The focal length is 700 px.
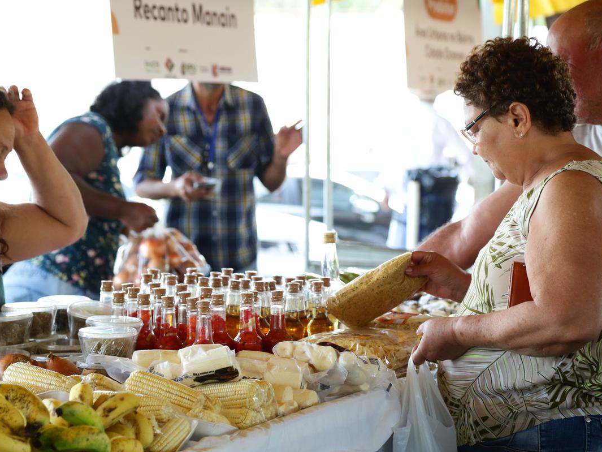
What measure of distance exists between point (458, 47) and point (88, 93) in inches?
204

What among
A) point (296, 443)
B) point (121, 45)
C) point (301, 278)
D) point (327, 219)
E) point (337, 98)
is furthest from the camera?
point (337, 98)

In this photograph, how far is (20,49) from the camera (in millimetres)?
6910

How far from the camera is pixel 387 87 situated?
11197mm

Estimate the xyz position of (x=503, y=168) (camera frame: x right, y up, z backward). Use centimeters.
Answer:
(50, 14, -173)

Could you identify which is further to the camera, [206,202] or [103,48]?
[103,48]

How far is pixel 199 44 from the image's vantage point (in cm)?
347

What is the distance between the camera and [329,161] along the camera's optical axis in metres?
4.20

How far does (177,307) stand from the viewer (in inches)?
74.5

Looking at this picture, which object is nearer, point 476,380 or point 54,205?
point 476,380

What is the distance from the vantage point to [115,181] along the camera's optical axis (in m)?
3.71

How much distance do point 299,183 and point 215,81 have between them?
20.1 ft

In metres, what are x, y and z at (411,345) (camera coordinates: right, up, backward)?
(0.30, -0.33, -1.93)

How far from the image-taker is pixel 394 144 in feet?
27.7

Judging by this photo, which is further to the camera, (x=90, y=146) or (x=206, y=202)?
(x=206, y=202)

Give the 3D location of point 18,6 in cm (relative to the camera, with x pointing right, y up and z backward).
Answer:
(-269, 209, -668)

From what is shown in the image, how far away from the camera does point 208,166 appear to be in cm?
465

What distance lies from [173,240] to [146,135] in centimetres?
78

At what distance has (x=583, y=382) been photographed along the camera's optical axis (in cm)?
164

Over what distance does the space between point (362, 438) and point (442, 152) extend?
5534 mm

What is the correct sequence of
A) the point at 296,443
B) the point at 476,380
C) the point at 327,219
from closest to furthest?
the point at 296,443, the point at 476,380, the point at 327,219

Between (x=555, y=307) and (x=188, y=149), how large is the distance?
3.50 metres

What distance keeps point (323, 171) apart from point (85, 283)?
6813 mm
